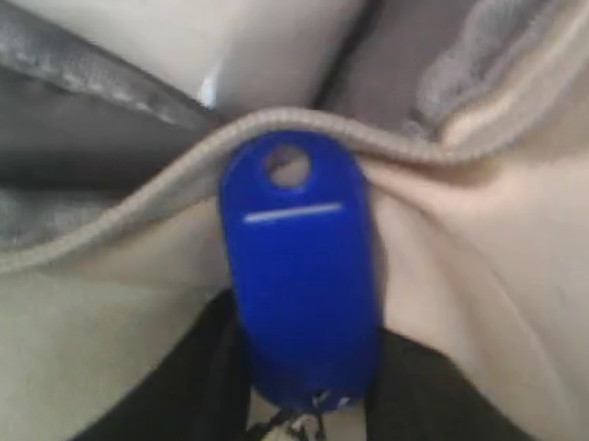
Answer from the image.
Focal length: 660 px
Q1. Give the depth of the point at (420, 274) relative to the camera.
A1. Seen from the camera, the point at (420, 274) lies at a depth of 0.105 m.

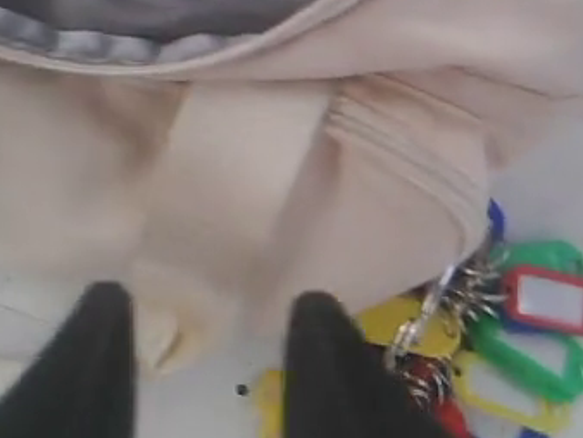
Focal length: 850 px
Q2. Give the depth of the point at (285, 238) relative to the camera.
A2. Seen from the camera, the point at (285, 238) lies at a depth of 0.262 m.

